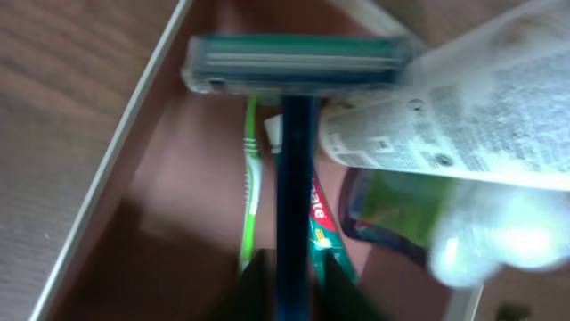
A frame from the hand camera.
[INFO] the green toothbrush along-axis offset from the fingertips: 11 centimetres.
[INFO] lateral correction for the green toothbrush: Left.
